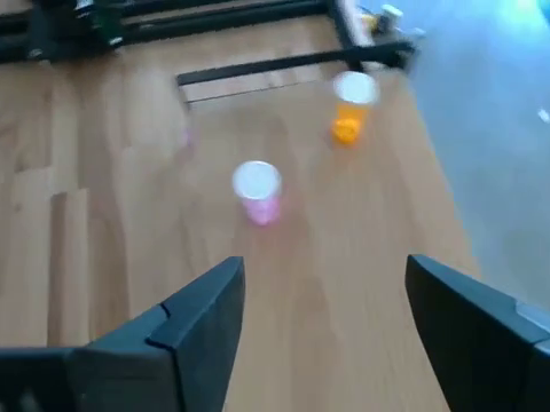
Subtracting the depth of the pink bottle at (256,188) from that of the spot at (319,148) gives 7.0 cm.
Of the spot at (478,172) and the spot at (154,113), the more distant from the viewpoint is the spot at (478,172).
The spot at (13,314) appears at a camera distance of 41.5 cm.
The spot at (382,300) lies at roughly 26.1 cm from the camera.
